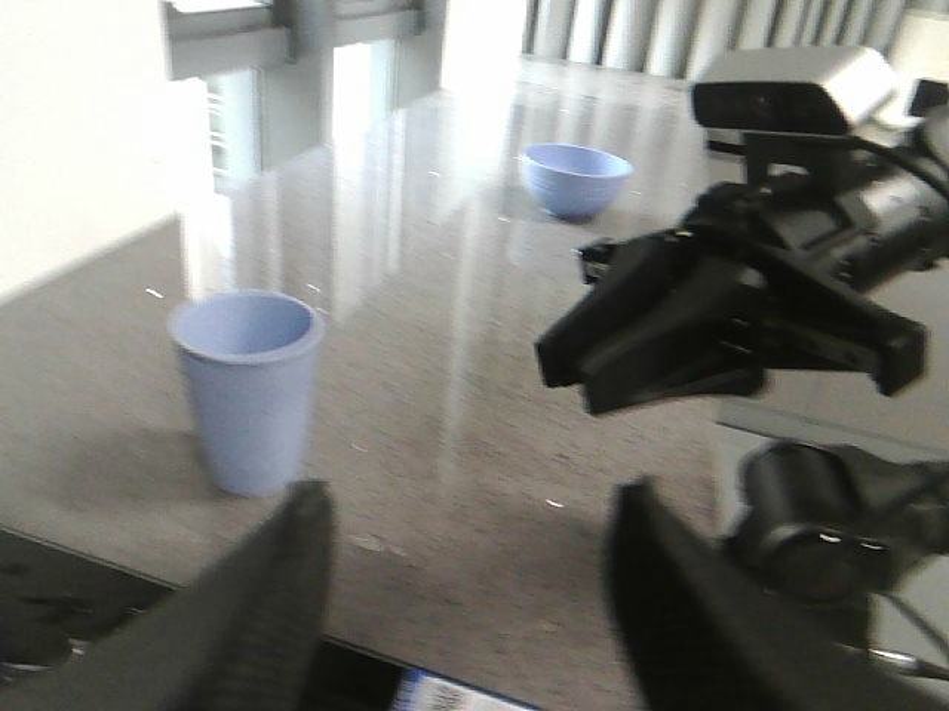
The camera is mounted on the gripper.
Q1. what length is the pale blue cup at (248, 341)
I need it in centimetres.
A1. About 12.4 centimetres.

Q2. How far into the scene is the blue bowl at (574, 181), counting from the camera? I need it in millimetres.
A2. Looks like 902 millimetres.

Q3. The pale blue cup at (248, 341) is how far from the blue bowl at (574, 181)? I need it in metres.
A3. It comes to 0.544 metres.

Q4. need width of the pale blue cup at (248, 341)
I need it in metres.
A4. It measures about 0.072 metres.

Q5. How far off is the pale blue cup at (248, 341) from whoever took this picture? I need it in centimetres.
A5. Looks like 46.7 centimetres.

